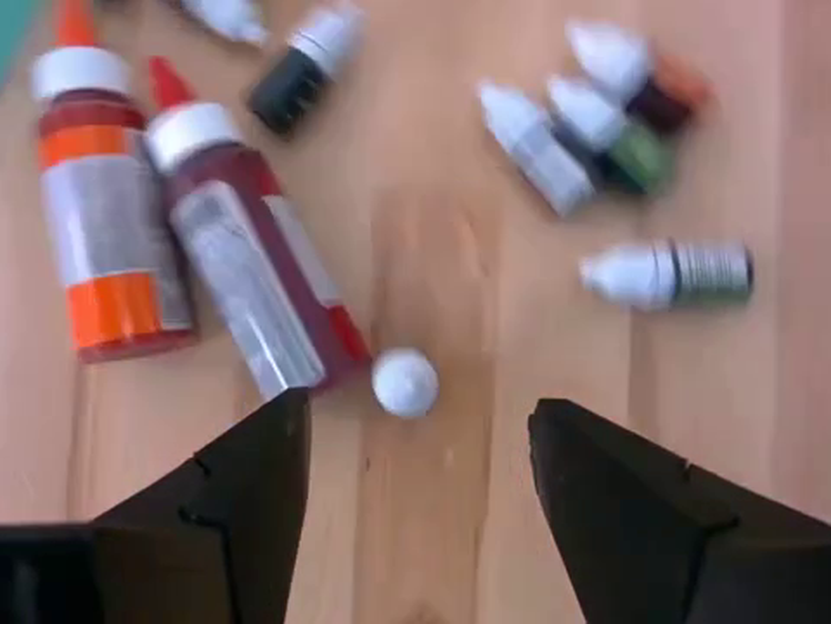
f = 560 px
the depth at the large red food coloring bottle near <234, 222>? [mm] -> 159mm
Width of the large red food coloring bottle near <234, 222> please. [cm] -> 3cm
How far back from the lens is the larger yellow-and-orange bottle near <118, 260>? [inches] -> 6in
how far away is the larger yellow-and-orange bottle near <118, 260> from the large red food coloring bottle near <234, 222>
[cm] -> 4cm
